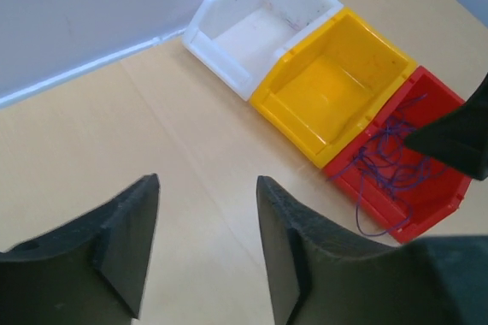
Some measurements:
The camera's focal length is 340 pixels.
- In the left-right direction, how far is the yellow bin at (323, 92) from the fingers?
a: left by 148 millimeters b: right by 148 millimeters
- b
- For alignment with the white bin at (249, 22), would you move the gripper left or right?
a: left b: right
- b
